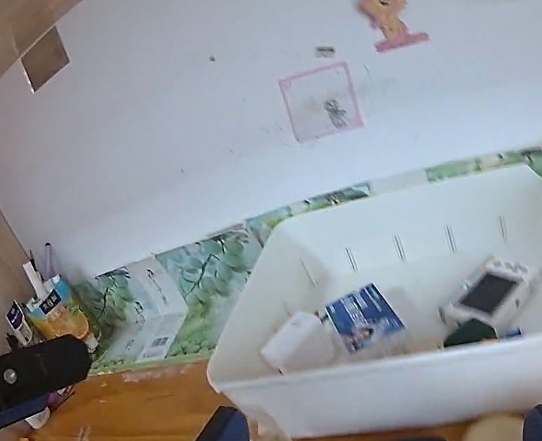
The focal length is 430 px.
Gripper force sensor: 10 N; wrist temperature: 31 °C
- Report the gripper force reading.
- 10 N
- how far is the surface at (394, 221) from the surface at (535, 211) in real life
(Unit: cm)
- 15.6cm
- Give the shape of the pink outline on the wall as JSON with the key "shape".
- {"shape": "square"}
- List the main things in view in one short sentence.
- A white bin with a few small items in it, a container of pens, a leafy green patterned strip and a wall with stickers are in view.
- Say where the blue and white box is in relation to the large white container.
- Inside the container.
